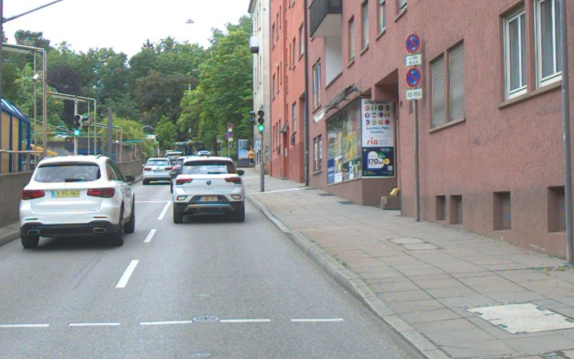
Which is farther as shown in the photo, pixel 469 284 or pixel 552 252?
pixel 552 252

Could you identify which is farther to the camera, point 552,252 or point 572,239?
point 552,252

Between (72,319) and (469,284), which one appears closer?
(72,319)

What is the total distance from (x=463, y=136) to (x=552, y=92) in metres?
3.96

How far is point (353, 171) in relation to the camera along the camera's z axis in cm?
2690

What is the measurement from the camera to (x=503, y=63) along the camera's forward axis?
45.4 ft

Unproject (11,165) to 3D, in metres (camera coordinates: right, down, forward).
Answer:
(-6.71, -0.31, 21.38)

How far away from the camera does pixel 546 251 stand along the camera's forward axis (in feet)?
40.2

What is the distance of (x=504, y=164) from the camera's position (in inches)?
543

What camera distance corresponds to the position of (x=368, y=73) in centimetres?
2450

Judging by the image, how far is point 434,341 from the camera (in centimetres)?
764

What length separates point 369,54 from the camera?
24.2 m

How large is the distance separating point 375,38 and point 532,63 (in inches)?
433

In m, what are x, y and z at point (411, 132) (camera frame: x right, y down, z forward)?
(2.73, -0.99, 19.73)

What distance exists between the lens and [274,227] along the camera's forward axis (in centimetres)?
1995

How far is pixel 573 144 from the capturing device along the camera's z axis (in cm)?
1099

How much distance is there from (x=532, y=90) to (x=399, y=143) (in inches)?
426

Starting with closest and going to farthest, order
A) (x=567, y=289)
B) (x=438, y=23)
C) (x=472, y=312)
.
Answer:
1. (x=472, y=312)
2. (x=567, y=289)
3. (x=438, y=23)

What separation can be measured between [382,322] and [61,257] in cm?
768

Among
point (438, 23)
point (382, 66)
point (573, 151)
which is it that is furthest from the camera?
point (382, 66)

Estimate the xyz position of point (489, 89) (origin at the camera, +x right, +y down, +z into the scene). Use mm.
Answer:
(3233, -1367, 14351)

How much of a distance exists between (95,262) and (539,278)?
23.2 ft

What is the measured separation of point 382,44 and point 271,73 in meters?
32.2
